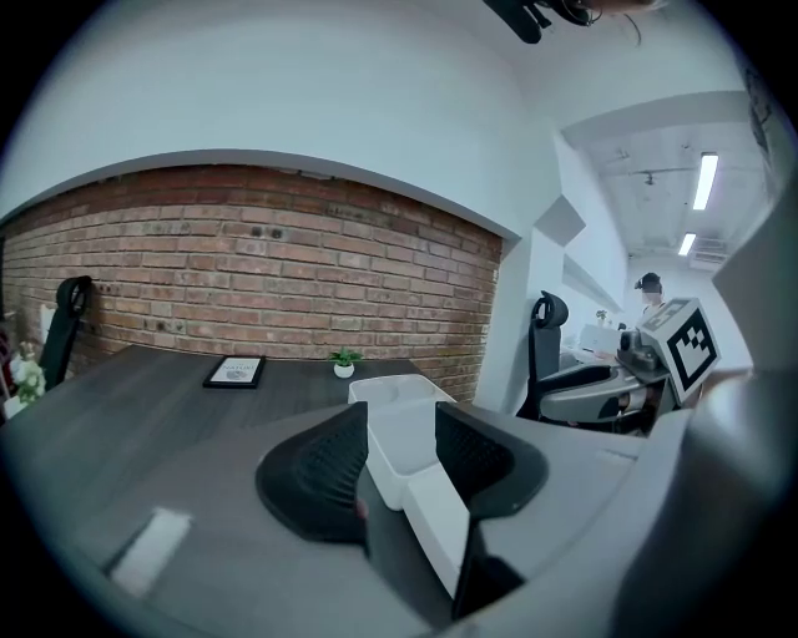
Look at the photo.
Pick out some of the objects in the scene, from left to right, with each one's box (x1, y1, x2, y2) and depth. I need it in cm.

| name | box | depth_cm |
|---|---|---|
| small potted plant | [329, 348, 362, 379] | 55.9 |
| white plastic container | [349, 375, 454, 511] | 33.4 |
| black office chair | [516, 290, 612, 422] | 68.1 |

